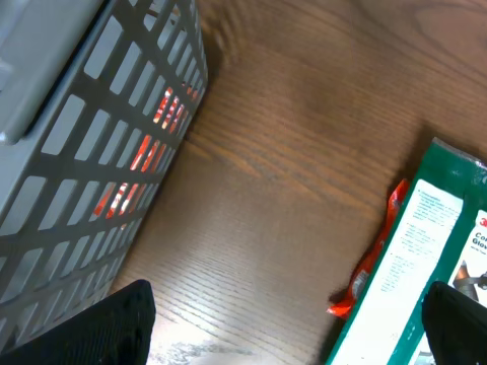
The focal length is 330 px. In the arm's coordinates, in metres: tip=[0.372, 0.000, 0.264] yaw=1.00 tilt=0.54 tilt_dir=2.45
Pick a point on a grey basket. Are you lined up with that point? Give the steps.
Grey basket: at (64, 163)
Where the gripper would land: (267, 233)
Error right in the image ≈ -0.094 m
Error up in the image ≈ 0.046 m
Image right, in the arm's axes = (cos(yaw), sin(yaw)) = (cos(1.00), sin(1.00)) = (0.540, 0.841)
Image up, in the arm's axes = (-sin(yaw), cos(yaw)) = (-0.841, 0.540)
Move = error right * image right + error up * image up = -0.094 * (0.540, 0.841) + 0.046 * (-0.841, 0.540) = (-0.089, -0.054) m
Goal = tip + move = (0.372, 0.000) + (-0.089, -0.054) = (0.283, -0.054) m
Length of the move = sqrt((-0.089)^2 + (-0.054)^2) = 0.104 m
Lined up (within 0.02 m)? 0.104 >= 0.02, so no
